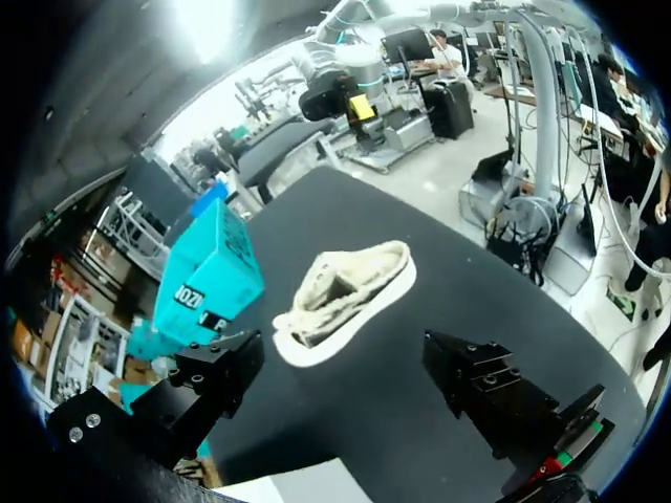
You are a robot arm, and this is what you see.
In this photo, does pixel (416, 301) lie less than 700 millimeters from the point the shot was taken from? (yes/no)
yes

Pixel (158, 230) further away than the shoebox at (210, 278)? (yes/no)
yes

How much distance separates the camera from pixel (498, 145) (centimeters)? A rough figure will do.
roughly 147 centimeters

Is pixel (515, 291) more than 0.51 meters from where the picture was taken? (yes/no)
no

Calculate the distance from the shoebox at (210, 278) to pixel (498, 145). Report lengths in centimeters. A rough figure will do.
roughly 229 centimeters

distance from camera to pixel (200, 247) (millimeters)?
roughly 724 millimeters

